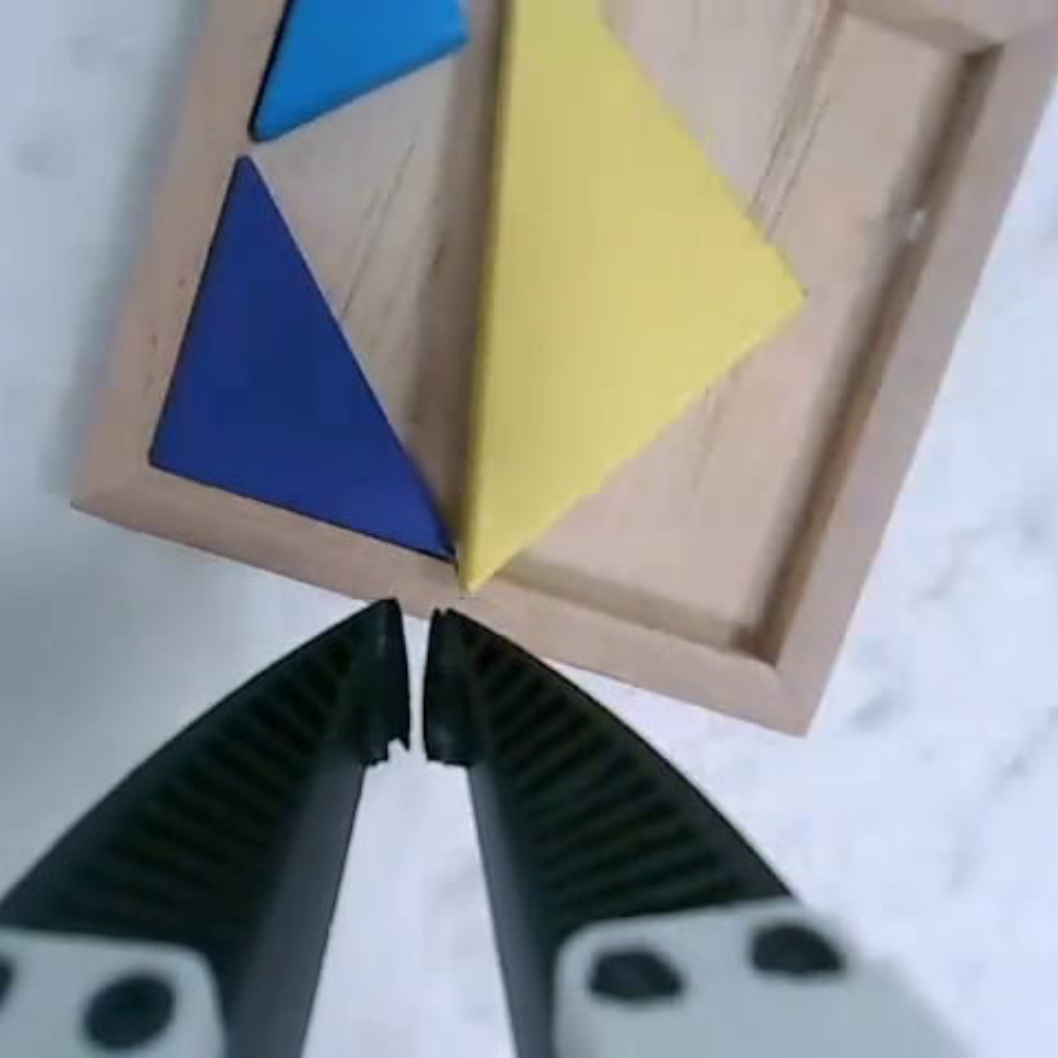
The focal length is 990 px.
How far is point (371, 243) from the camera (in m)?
0.179
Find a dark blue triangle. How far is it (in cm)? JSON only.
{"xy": [281, 408], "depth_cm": 17.6}
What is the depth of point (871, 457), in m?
0.181
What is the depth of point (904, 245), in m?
0.181
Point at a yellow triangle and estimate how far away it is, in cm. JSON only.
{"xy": [602, 287], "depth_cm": 17.4}
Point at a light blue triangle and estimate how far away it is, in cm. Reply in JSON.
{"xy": [351, 58], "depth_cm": 17.1}
